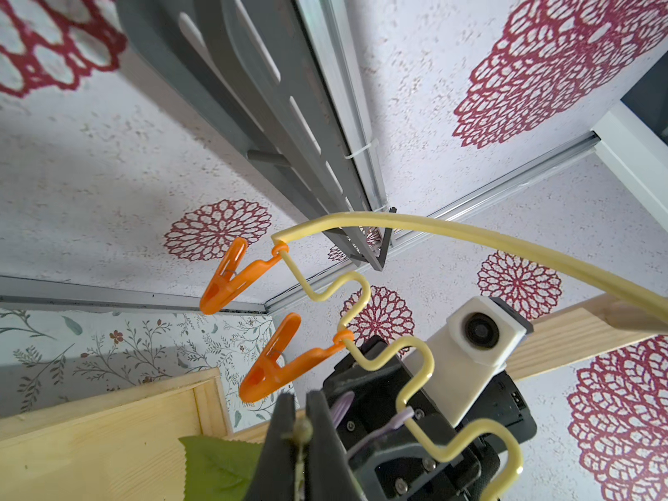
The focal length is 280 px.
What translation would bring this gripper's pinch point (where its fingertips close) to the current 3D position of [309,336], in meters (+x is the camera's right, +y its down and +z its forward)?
(-0.068, 0.193, 0.747)

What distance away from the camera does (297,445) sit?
0.070m

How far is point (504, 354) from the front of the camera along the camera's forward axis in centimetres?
18.3

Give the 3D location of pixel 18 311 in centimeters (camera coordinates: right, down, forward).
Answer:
(-34.5, 6.3, 27.3)

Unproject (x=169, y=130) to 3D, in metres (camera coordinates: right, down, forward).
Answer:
(-0.152, -0.103, 0.242)

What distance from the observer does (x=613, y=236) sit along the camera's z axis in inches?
27.64

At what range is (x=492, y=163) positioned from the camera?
2.128 ft

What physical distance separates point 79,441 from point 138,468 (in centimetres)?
8.0

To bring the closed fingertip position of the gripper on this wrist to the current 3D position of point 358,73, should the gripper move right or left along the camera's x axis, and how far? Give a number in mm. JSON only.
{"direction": "right", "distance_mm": 28}

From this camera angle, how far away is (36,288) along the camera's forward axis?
12.12 inches

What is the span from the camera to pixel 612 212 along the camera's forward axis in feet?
2.330

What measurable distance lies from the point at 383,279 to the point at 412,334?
158 millimetres

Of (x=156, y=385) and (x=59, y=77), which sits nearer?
(x=59, y=77)

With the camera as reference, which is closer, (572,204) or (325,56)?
(325,56)

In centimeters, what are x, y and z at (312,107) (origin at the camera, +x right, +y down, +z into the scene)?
(-1.9, -11.0, 22.8)

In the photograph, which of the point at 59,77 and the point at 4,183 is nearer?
the point at 59,77

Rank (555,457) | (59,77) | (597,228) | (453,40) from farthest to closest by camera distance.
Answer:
(597,228)
(555,457)
(453,40)
(59,77)

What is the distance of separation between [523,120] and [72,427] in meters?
0.768

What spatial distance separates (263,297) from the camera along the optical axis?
80.2 centimetres

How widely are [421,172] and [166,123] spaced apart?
1.419ft

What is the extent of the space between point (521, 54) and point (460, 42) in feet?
0.378

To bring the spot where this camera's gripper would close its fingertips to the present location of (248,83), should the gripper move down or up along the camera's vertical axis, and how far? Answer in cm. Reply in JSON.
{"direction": "up", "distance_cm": 10.5}

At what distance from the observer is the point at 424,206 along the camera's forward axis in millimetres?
712

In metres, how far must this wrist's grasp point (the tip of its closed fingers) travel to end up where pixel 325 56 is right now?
0.219

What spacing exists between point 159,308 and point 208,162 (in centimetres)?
30.5

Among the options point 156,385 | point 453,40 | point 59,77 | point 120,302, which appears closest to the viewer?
point 59,77

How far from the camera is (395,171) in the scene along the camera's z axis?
490mm
